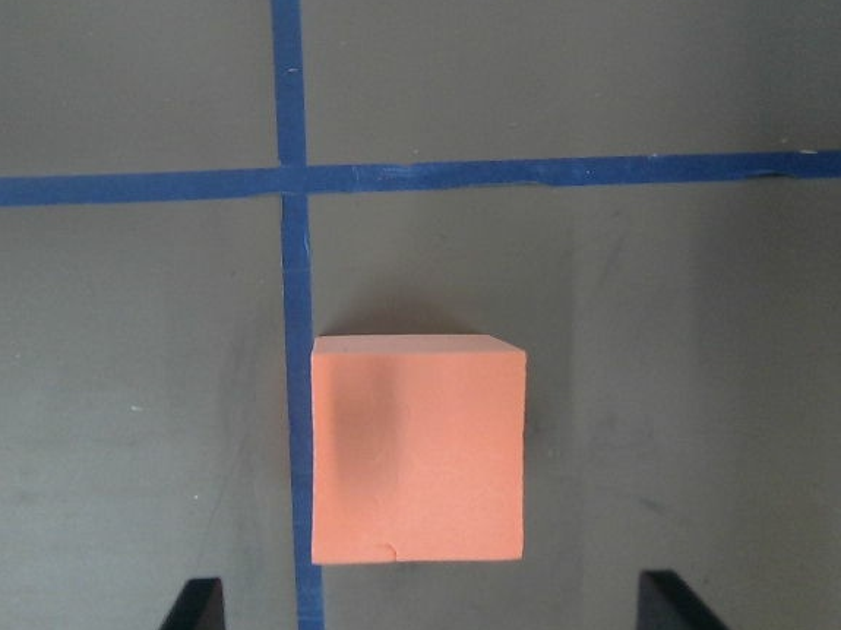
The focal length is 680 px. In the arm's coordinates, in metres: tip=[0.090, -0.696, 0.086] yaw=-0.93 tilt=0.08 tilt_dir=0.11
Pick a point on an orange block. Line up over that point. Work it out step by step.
Orange block: pixel (417, 412)
Spot straight below the gripper: (414, 544)
Error right in the picture ≈ 0.002 m
Error up in the picture ≈ 0.037 m
Picture right, in the arm's axes = (cos(yaw), sin(yaw)) = (cos(-0.93), sin(-0.93)) = (0.598, -0.802)
Picture up, in the arm's axes = (-sin(yaw), cos(yaw)) = (0.802, 0.598)
Move = error right × picture right + error up × picture up = 0.002 × (0.598, -0.802) + 0.037 × (0.802, 0.598) = (0.031, 0.021) m
New position = tip + move = (0.090, -0.696) + (0.031, 0.021) = (0.121, -0.675) m
Length of the move = √(0.031² + 0.021²) = 0.037 m
Lined up to begin with (within 0.02 m)? 0.037 ≥ 0.02, so no
